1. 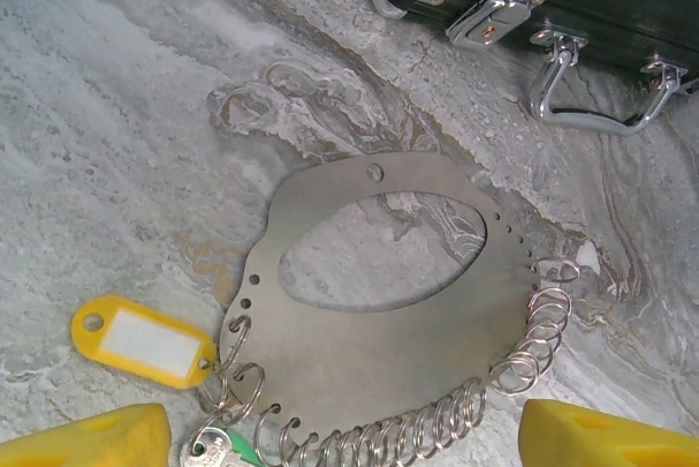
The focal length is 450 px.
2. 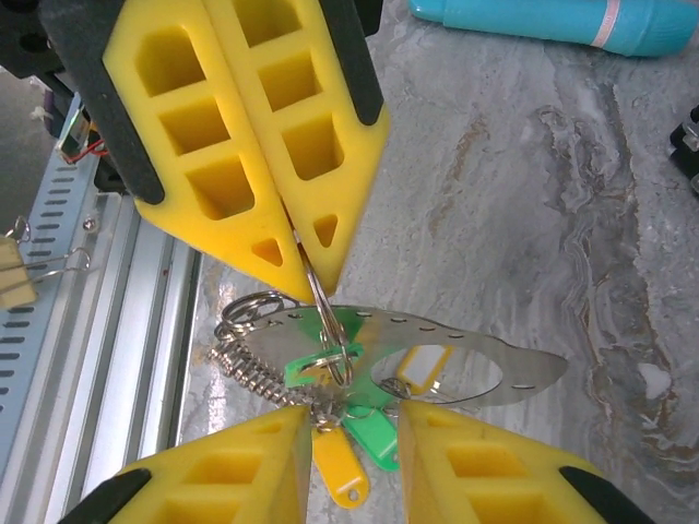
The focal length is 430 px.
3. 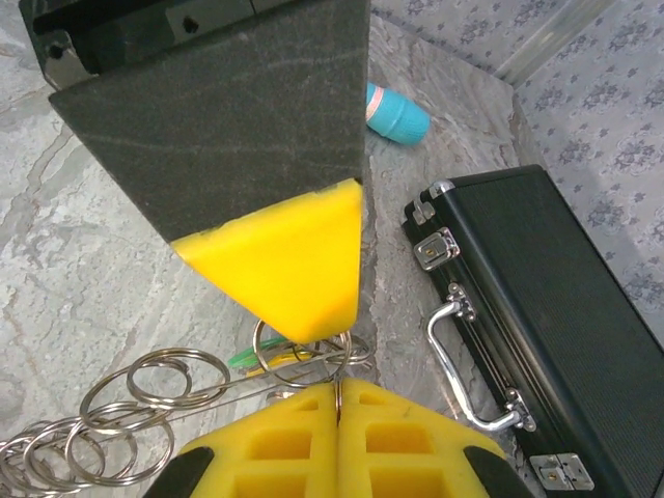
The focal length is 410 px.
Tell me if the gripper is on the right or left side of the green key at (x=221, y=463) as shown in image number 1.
right

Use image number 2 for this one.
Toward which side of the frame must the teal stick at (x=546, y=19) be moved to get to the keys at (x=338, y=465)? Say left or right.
left

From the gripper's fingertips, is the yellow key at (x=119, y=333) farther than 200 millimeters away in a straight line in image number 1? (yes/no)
No.

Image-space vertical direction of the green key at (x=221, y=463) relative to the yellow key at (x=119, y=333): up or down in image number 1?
down

